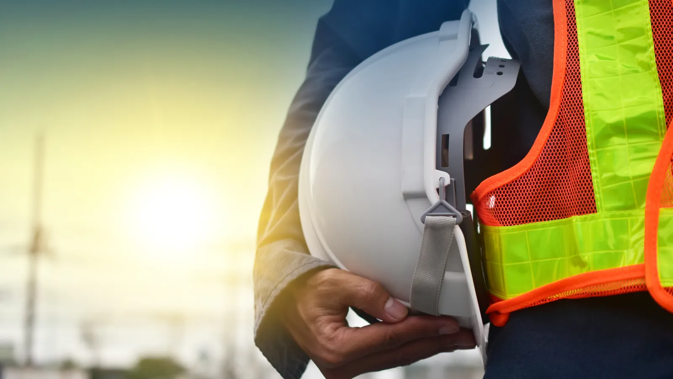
### Can you measure the white hard hat near (404, 172) to the hard hat chin strap near (433, 254)?
It's about 6.7cm.

### Can you measure pixel (606, 16) to pixel (629, 78)?
It's about 5.0cm.

### Can you measure pixel (498, 79) to pixel (564, 272)?
It's about 16.8cm.

### Quick sanity check: the hard hat chin strap near (433, 254) more than 90cm out from the camera? Write 1 for yes and 0 for no.
0

### How far does the white hard hat lie from the point of view of this shot?
Its depth is about 58.3cm.

### Has pixel (606, 16) got more than 20cm of space between it and the camera? Write 1 for yes and 0 for no.
1

